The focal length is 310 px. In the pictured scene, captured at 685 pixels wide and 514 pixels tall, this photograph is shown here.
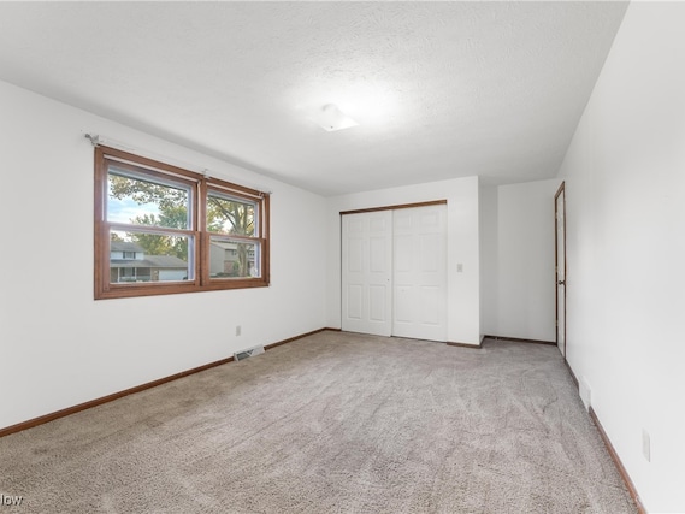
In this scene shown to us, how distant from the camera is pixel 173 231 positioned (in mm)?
3204

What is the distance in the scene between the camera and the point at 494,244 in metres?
4.96

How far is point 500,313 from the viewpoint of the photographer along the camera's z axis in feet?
16.2

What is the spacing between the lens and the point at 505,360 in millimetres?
3757

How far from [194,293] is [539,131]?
379 centimetres

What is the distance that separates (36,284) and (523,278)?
5528 mm

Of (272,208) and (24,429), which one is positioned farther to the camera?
(272,208)

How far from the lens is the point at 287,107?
8.03 ft

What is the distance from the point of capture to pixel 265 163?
3813mm

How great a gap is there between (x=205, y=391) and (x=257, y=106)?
8.24 ft

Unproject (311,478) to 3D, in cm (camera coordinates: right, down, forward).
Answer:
(-17, 120, 170)

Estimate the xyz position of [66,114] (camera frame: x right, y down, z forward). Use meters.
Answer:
(-2.15, -1.11, 2.44)

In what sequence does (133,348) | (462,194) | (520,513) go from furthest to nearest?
(462,194) → (133,348) → (520,513)

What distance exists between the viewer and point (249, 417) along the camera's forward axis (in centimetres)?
239

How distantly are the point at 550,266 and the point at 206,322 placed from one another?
4.67 meters

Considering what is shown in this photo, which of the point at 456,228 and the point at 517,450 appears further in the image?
the point at 456,228

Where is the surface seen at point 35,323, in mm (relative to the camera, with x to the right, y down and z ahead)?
(-2213, 477, 2247)

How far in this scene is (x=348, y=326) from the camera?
17.8 feet

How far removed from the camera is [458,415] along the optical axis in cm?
239

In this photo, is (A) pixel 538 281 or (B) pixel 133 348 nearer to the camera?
(B) pixel 133 348

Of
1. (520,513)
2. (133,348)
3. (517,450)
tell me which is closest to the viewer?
(520,513)

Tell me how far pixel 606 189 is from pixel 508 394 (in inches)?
71.9

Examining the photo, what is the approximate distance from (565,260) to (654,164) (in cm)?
249
